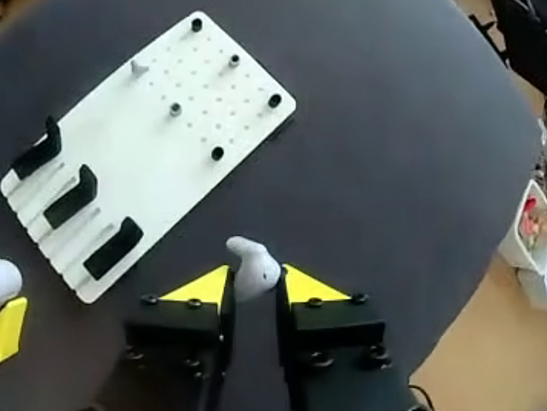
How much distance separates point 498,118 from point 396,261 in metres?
0.30

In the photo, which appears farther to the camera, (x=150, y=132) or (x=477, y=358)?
(x=477, y=358)

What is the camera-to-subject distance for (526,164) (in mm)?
419

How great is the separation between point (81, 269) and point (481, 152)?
51.4 cm

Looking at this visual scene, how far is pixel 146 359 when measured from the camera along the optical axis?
7.2cm

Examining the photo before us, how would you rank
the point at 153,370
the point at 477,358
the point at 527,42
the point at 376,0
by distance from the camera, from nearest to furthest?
the point at 153,370
the point at 376,0
the point at 527,42
the point at 477,358

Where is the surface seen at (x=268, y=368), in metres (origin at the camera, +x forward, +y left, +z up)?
(0.308, 0.004, -0.171)

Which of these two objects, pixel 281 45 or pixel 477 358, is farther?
pixel 477 358

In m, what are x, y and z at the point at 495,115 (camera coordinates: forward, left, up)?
(0.409, -0.352, 0.126)

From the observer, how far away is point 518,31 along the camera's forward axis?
3.130 feet

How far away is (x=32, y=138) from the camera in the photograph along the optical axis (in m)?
0.27

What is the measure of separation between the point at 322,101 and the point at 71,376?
41.0cm

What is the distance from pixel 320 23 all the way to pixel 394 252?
287 mm

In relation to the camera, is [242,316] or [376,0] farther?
[376,0]

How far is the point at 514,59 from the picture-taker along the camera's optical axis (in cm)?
103.1

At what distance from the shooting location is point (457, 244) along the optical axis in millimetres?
370

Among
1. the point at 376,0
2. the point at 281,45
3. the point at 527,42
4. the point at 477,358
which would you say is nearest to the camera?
the point at 281,45

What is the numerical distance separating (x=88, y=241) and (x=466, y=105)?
50.4 centimetres

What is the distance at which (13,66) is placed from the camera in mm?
263

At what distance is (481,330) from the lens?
4.103 ft

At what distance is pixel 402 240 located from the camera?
1.151ft

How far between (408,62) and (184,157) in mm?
311

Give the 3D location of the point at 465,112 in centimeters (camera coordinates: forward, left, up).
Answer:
(39.1, -27.5, 12.2)
